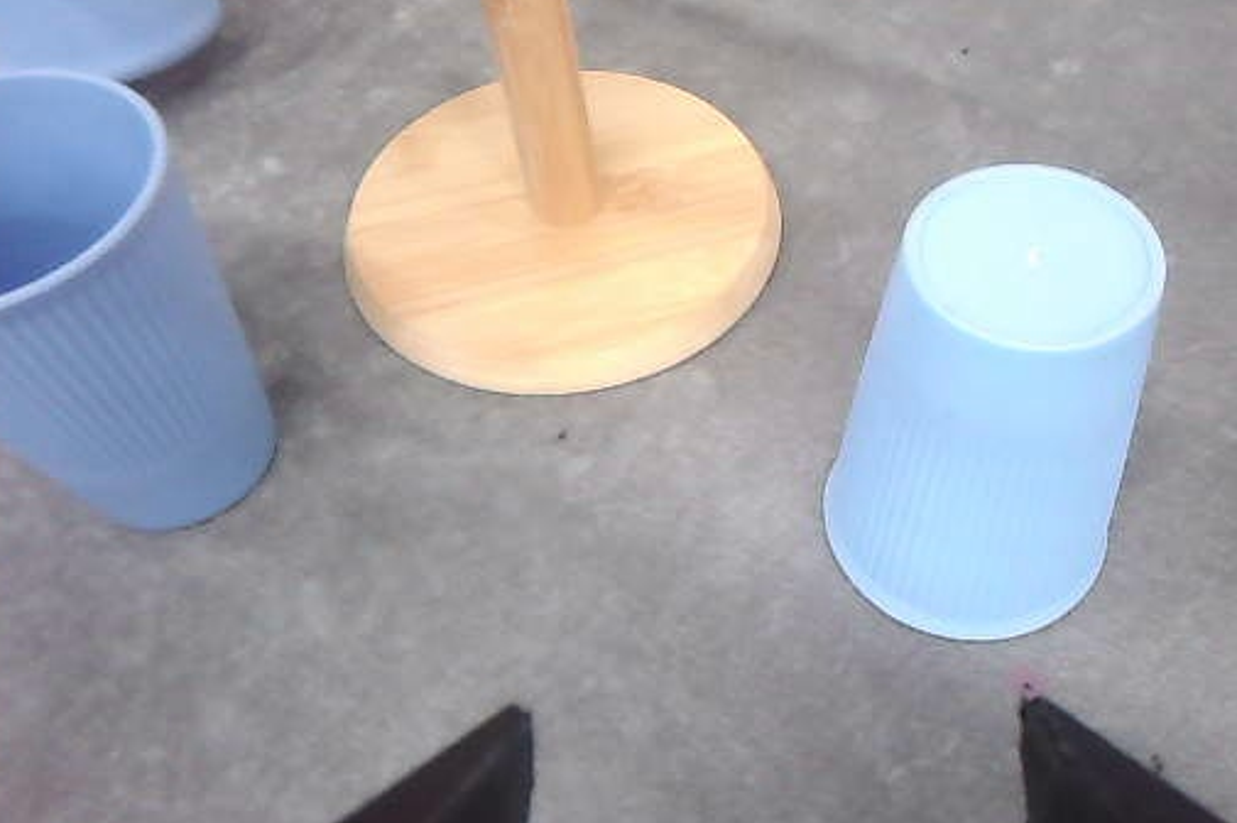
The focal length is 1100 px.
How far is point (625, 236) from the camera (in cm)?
37.6
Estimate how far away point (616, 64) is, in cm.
44.9
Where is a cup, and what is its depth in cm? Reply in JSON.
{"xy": [113, 378], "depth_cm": 26.7}
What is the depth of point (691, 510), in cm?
33.2
